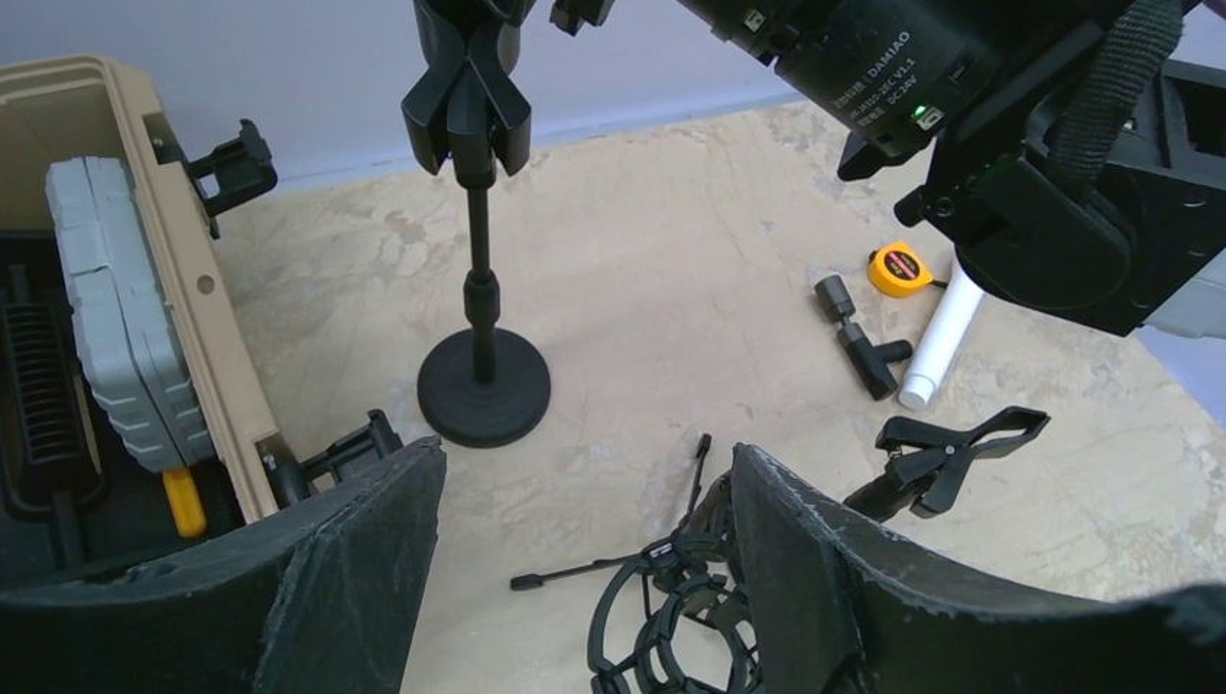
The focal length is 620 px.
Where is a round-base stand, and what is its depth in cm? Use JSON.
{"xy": [483, 415], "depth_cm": 49.9}
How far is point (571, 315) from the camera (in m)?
0.582
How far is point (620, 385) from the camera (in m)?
0.552
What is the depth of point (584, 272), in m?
0.610
